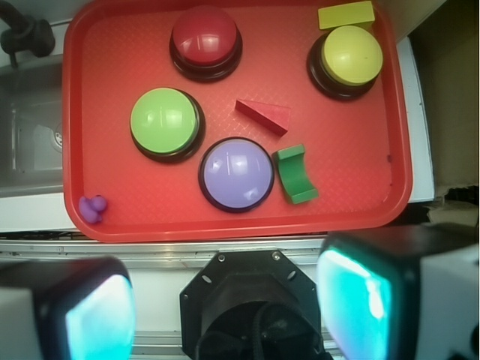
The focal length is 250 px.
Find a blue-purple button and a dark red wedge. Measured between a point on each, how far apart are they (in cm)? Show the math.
Blue-purple button: pixel (238, 172), depth ≈ 26.3 cm
Dark red wedge: pixel (264, 115), depth ≈ 27.3 cm
Difference in the image plane ≈ 7.0 cm
Depth difference = 27.3 - 26.3 = 1.0 cm
Distance = √(difference in the image plane² + depth difference²) = √(7.0² + 1.0²) = 7.1 cm
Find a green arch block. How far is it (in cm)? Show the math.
Location: (294, 175)
Edges: (287, 148), (303, 201)
Size in pixels = √((303 - 287)² + (201 - 148)²) = 55 px
Actual size ≈ 6.1 cm
Depth = focal length × actual size / size in pixels = 250 × 6.1 / 55 = 27.7 cm
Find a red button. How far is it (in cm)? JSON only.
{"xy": [206, 39], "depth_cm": 27.0}
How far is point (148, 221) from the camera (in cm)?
29.1
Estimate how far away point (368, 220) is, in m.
0.285
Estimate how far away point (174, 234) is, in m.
0.282
